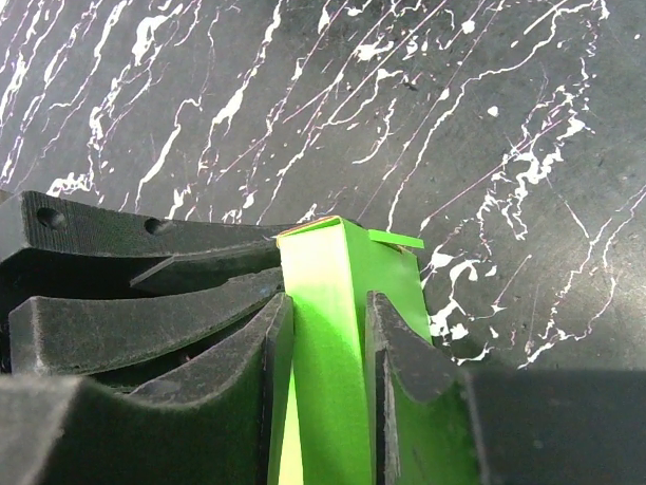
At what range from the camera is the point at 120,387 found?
0.136 metres

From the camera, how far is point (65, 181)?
15.31 inches

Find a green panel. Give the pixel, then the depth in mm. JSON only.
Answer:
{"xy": [327, 309], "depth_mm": 146}

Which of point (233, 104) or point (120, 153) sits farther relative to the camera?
point (120, 153)

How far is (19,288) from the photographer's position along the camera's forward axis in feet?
0.446

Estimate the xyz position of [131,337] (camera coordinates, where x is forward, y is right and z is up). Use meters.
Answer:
(0.136, -0.055, -0.028)

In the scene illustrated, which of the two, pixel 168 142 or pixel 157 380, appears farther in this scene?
pixel 168 142

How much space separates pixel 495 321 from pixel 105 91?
1.148 feet

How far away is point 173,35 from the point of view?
1.141ft

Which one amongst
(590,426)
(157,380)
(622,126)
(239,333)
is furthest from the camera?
(622,126)

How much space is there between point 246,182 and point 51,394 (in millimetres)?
256

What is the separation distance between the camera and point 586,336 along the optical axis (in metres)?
0.174

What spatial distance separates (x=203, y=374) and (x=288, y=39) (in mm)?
253

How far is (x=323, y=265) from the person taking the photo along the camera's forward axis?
0.149 meters

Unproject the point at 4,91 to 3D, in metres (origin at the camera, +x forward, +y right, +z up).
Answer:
(0.476, -0.316, 0.150)

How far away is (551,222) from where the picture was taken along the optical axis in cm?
18.8

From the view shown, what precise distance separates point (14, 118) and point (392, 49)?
393 mm

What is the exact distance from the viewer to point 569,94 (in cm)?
19.3
